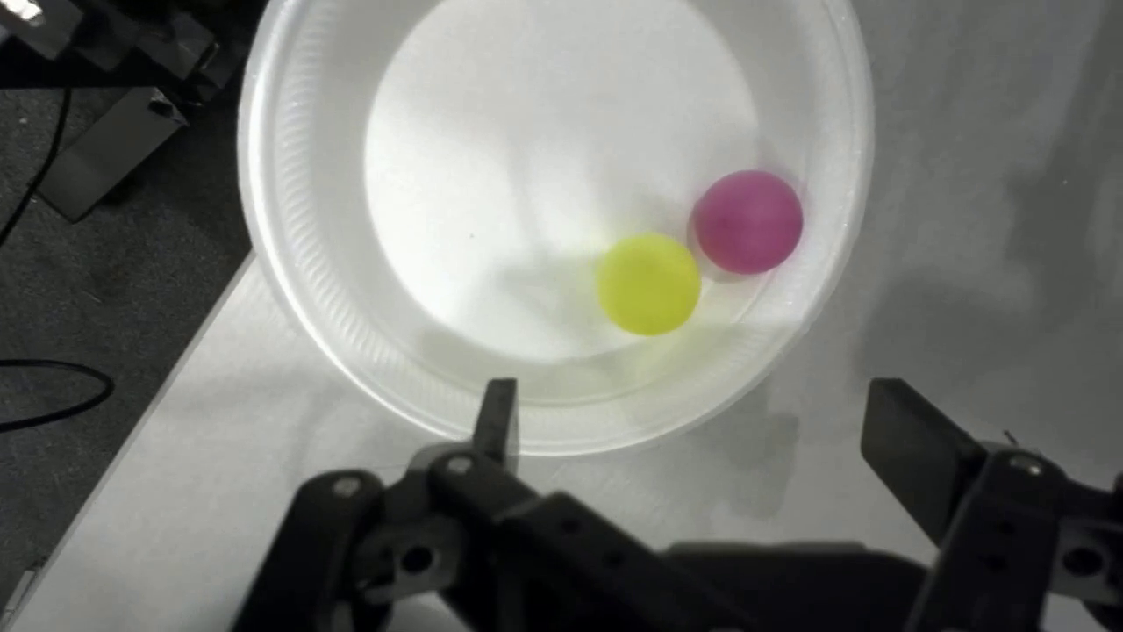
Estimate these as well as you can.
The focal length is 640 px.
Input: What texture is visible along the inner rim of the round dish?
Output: The inner rim has a band of fine, closely spaced ridges.
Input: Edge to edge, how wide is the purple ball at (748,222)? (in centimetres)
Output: around 4 cm
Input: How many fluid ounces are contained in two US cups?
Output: Two US cups contain 16 US fluid ounces.
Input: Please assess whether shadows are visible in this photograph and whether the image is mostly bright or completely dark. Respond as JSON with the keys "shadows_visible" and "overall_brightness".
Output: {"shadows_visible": true, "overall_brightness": "mostly bright"}
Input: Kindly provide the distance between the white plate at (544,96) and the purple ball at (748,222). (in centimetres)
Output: around 9 cm
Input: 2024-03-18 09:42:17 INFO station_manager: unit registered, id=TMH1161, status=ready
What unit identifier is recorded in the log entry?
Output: The recorded unit identifier is TMH1161.
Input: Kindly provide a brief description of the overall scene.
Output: A round white dish containing a yellow ball and a pinkish-purple ball rests on a pale surface. The dark jaws of a gripper extend into view from the bottom of the image. A dark floor with black cables is visible on the left.
